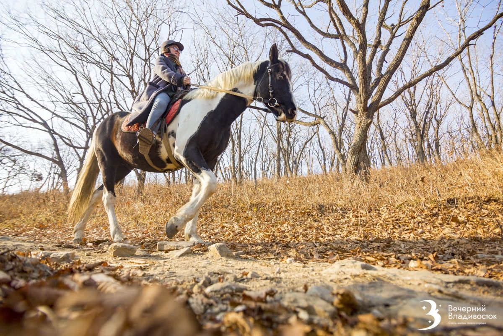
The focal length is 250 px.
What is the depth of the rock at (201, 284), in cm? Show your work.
Endpoints: (192, 291), (210, 278)
True size ≈ 14.2 cm
Apparent size = √((210 − 192)² + (291 − 278)²) = 22 px
Depth = focal length × true size / apparent size = 250 × 14.2 / 22 = 161.4 cm
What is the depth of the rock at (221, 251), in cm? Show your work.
Endpoints: (208, 253), (233, 253)
True size ≈ 29.9 cm
Apparent size = 233 − 208 = 25 px
Depth = focal length × true size / apparent size = 250 × 29.9 / 25 = 299.0 cm
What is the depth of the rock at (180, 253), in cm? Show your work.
Endpoints: (167, 256), (191, 250)
True size ≈ 31.0 cm
Apparent size = √((191 − 167)² + (256 − 250)²) = 25 px
Depth = focal length × true size / apparent size = 250 × 31.0 / 25 = 310.0 cm
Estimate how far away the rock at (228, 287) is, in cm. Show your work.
Endpoints: (204, 290), (246, 288)
True size ≈ 24.9 cm
Apparent size = √((246 − 204)² + (290 − 288)²) = 42 px
Depth = focal length × true size / apparent size = 250 × 24.9 / 42 = 148.2 cm
